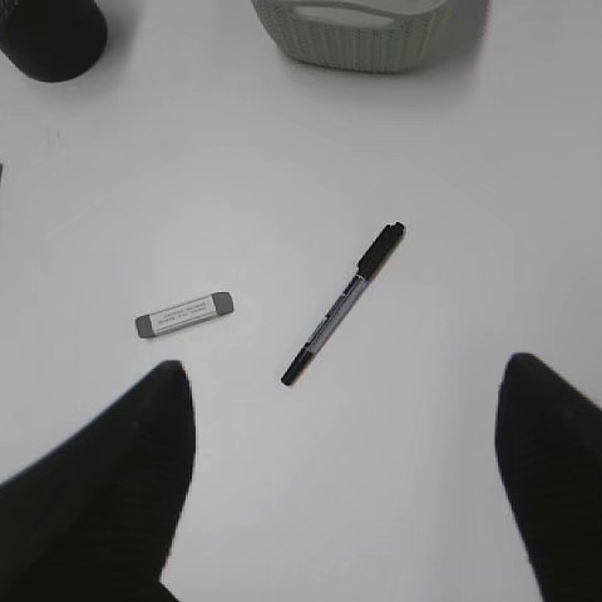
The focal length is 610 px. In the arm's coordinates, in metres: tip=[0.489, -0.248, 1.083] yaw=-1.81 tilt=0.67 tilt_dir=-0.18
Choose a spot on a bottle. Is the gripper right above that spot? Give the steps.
Bottle: at (53, 38)
Spot straight below the gripper: (362, 421)
Error right in the picture ≈ -0.216 m
Error up in the picture ≈ 0.268 m
Picture right, in the arm's axes = (cos(yaw), sin(yaw)) = (cos(-1.81), sin(-1.81)) = (-0.237, -0.972)
Picture up, in the arm's axes = (-sin(yaw), cos(yaw)) = (0.972, -0.237)
Move = error right · picture right + error up · picture up = -0.216 · (-0.237, -0.972) + 0.268 · (0.972, -0.237) = (0.312, 0.146) m
Goal = tip + move = (0.489, -0.248) + (0.312, 0.146) = (0.801, -0.102) m
Length of the move = √(0.312² + 0.146²) = 0.344 m
Lined up (within 0.02 m)? 0.344 ≥ 0.02, so no
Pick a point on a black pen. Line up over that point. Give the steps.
Black pen: at (390, 237)
Spot straight below the gripper: (362, 421)
Error right in the picture ≈ 0.021 m
Error up in the picture ≈ 0.126 m
Picture right, in the arm's axes = (cos(yaw), sin(yaw)) = (cos(-1.81), sin(-1.81)) = (-0.237, -0.972)
Picture up, in the arm's axes = (-sin(yaw), cos(yaw)) = (0.972, -0.237)
Move = error right · picture right + error up · picture up = 0.021 · (-0.237, -0.972) + 0.126 · (0.972, -0.237) = (0.117, -0.050) m
Goal = tip + move = (0.489, -0.248) + (0.117, -0.050) = (0.606, -0.298) m
Length of the move = √(0.117² + (-0.050)²) = 0.127 m
Lined up before the move (within 0.02 m)? 0.127 ≥ 0.02, so no
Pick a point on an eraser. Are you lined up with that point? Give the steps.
Eraser: at (206, 307)
Spot straight below the gripper: (362, 421)
Error right in the picture ≈ -0.106 m
Error up in the picture ≈ 0.077 m
Picture right, in the arm's axes = (cos(yaw), sin(yaw)) = (cos(-1.81), sin(-1.81)) = (-0.237, -0.972)
Picture up, in the arm's axes = (-sin(yaw), cos(yaw)) = (0.972, -0.237)
Move = error right · picture right + error up · picture up = -0.106 · (-0.237, -0.972) + 0.077 · (0.972, -0.237) = (0.100, 0.085) m
Goal = tip + move = (0.489, -0.248) + (0.100, 0.085) = (0.589, -0.163) m
Length of the move = √(0.100² + 0.085²) = 0.131 m
Lined up (within 0.02 m)? 0.131 ≥ 0.02, so no
